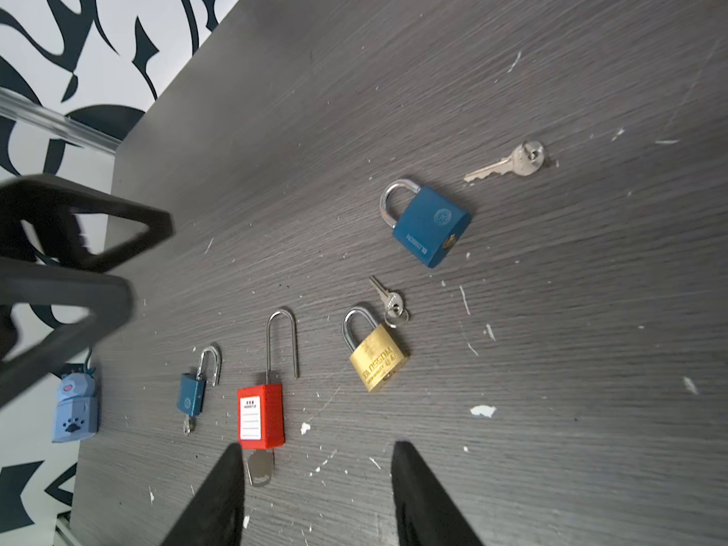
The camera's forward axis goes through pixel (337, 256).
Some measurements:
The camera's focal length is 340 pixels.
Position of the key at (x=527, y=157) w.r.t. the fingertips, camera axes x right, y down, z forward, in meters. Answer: (0.116, -0.108, 0.093)
